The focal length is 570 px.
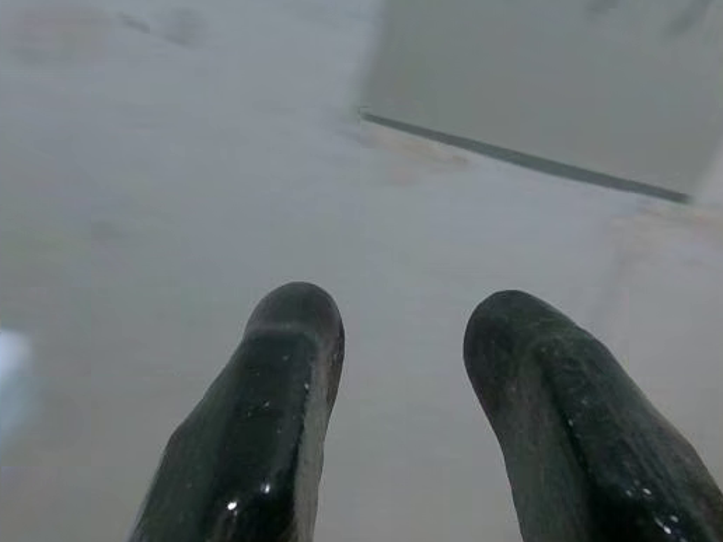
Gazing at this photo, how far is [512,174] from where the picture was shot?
1.573 ft

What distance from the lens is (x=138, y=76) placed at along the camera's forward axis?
459mm

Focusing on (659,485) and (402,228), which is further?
(402,228)

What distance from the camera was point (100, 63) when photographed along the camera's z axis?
45.6cm

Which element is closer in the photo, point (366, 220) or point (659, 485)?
point (659, 485)

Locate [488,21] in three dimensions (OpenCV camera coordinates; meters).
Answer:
(0.096, -0.189, 0.427)

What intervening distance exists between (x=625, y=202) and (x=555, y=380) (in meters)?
0.470

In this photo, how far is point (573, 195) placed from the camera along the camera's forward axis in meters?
0.486

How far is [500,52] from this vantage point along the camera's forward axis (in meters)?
0.437

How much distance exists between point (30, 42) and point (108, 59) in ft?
0.204

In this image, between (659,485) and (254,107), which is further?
(254,107)

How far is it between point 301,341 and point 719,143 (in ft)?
1.658

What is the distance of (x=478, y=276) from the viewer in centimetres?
52.1

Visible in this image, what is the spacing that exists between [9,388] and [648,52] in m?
0.480

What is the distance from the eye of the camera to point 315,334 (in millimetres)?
81

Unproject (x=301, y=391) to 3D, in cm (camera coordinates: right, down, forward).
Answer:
(-0.7, 1.4, 6.7)

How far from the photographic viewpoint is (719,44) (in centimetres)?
42.9

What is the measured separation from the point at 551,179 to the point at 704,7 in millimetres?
164

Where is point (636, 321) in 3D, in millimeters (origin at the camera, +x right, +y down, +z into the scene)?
(260, 47, 538)

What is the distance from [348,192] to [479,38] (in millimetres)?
161

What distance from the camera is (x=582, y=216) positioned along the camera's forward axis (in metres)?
0.494
